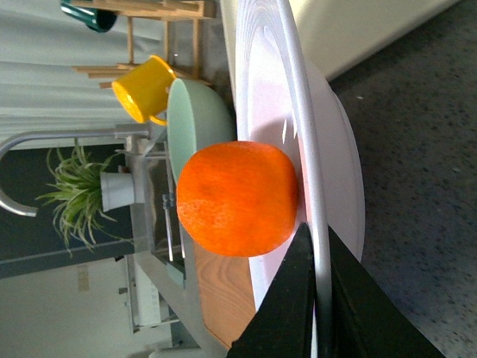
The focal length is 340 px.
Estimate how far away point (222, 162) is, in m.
0.15
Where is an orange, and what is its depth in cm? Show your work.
Location: (236, 187)
Edges: (177, 199), (297, 199)
Span in pixels = 297 - 177 = 120 px
Physical span ≈ 5.4 cm
Distance from the camera = focal length * physical span / span in pixels = 340 * 5.4 / 120 = 15.3 cm
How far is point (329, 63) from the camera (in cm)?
21.7
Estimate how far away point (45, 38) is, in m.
0.65
